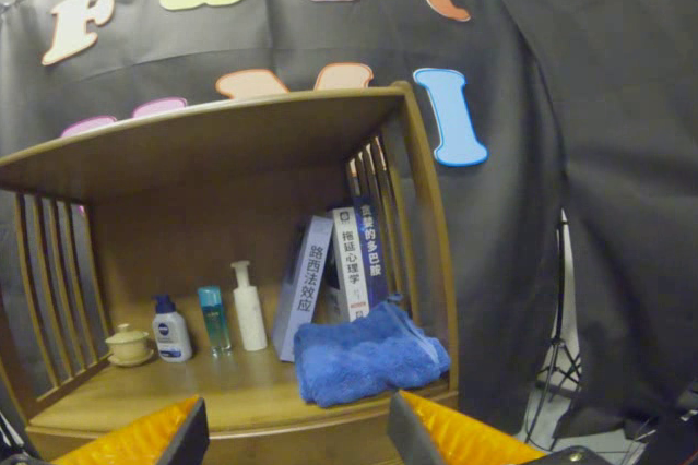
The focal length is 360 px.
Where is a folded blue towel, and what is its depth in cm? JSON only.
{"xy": [367, 358], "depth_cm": 36.6}
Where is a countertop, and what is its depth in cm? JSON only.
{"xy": [241, 393], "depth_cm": 43.6}
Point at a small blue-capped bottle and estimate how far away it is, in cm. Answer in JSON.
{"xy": [168, 331], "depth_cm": 58.2}
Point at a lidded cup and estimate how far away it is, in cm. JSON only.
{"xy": [129, 346], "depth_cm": 56.5}
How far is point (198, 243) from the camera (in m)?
0.671
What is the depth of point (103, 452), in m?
0.087
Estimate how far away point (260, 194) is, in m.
0.677
